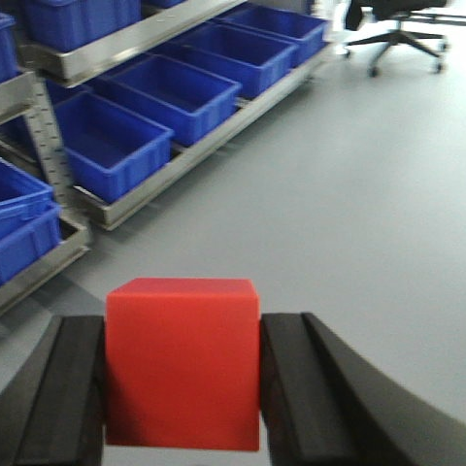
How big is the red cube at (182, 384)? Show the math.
Real size ≈ 3.7 cm
Opposite edges: (182, 279), (182, 447)
Apparent size = 447 - 279 = 168 px
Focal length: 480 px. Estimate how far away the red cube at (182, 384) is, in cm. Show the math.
Depth = focal length × real size / apparent size = 480 × 3.7 / 168 = 10.6 cm
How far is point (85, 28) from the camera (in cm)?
144.6
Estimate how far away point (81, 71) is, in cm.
148.9
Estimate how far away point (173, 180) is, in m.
1.945
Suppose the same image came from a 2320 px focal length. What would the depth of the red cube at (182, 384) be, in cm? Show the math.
Depth = focal length × real size / apparent size = 2320 × 3.7 / 168 = 51.1 cm
